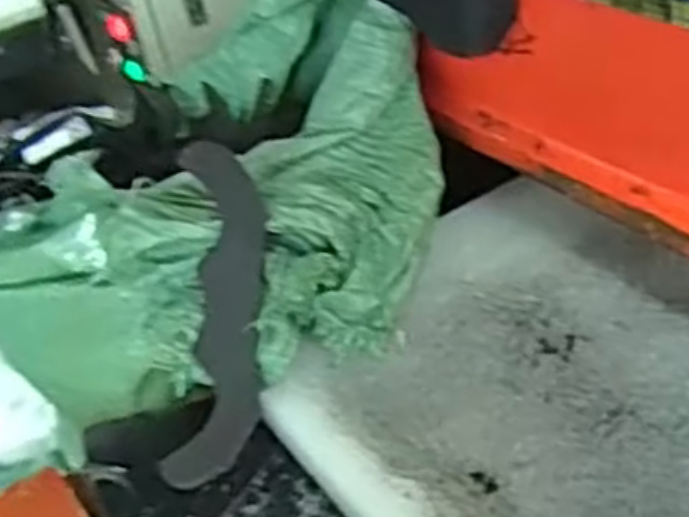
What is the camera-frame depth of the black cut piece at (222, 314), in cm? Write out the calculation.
Edges: (220, 144), (198, 487)
Actual span parallel to the image plane ~ 24.5 cm
Span in the image = sqrt((220 - 198)**2 + (487 - 144)**2) = 344 px
Focal length ~ 1060 px
Distance from the camera = focal length * actual span / span in the image = 1060 * 24.5 / 344 = 75.5 cm
